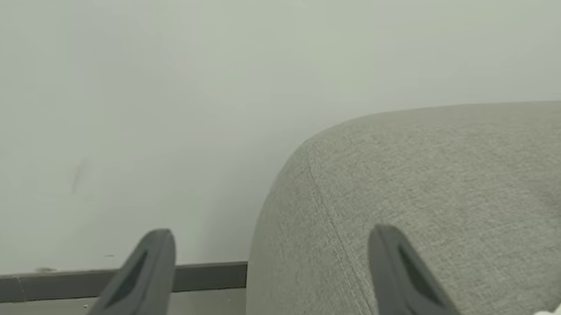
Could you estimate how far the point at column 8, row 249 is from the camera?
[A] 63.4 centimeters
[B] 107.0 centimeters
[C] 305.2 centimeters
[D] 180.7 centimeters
A
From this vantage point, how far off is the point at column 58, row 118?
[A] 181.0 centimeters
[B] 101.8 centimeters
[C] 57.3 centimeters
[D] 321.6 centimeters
C
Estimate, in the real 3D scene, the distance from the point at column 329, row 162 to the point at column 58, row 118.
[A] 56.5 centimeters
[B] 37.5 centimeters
B
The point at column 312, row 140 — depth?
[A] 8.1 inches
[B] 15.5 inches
B
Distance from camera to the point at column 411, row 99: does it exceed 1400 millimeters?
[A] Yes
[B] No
B
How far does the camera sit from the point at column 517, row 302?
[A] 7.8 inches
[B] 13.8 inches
A
